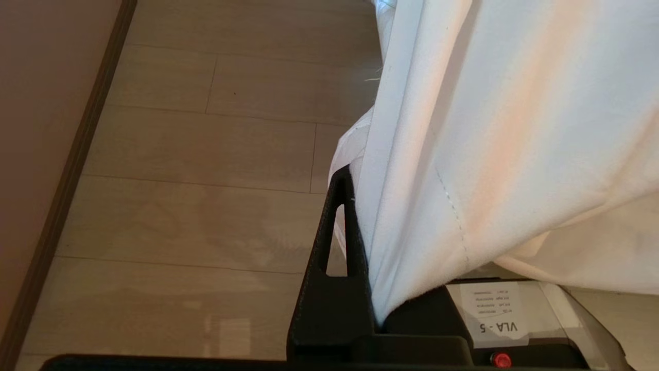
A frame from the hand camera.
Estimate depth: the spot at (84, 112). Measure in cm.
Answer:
84.6 cm
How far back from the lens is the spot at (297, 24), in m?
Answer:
1.042 m
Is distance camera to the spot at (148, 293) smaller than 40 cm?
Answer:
No
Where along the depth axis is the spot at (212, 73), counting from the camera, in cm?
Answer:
96.3 cm
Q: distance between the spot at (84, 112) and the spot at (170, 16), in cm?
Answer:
39.8 cm
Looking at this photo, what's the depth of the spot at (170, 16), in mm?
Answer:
1015 mm
